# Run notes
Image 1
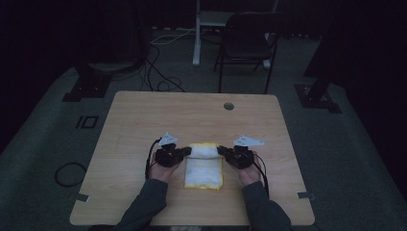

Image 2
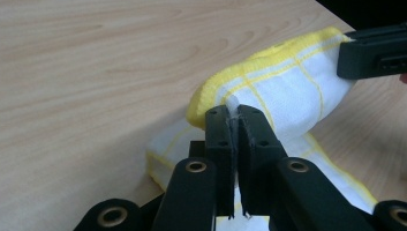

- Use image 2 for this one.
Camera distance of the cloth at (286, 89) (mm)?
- 118 mm
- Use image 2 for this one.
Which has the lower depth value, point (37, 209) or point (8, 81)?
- Point (37, 209)
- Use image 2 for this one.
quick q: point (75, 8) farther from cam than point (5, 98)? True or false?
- True
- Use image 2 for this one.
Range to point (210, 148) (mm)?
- 77 mm
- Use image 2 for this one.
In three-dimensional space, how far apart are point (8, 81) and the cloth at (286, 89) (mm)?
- 184 mm
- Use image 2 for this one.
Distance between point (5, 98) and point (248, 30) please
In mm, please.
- 257 mm
